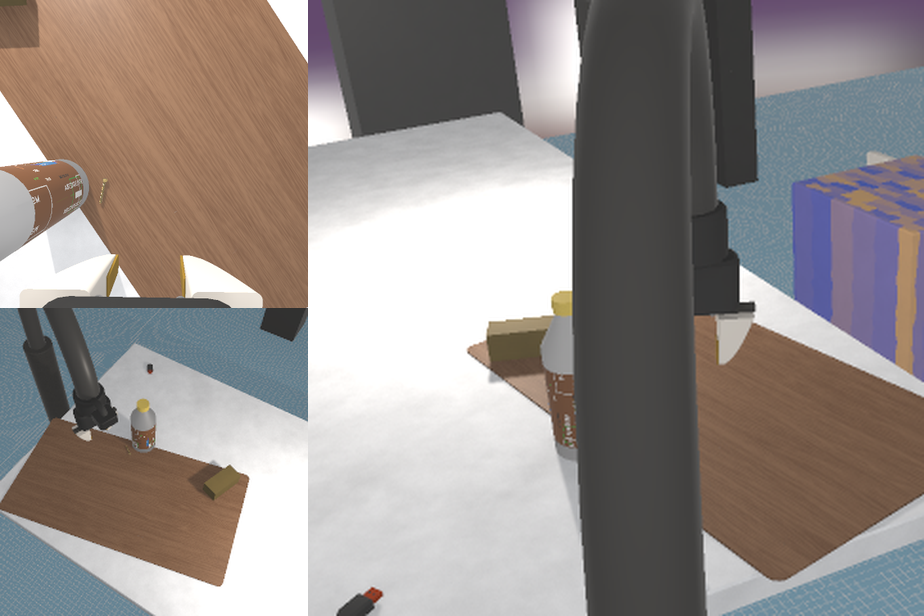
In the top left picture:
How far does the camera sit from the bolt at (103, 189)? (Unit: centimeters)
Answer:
approximately 23.8 cm
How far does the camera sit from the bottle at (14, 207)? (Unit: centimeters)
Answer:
approximately 13.3 cm
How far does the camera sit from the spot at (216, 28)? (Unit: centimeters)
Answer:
approximately 22.4 cm
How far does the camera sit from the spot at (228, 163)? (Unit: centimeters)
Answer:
approximately 22.9 cm
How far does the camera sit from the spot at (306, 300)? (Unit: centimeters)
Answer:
approximately 22.8 cm
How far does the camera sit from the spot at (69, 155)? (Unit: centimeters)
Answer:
approximately 24.3 cm
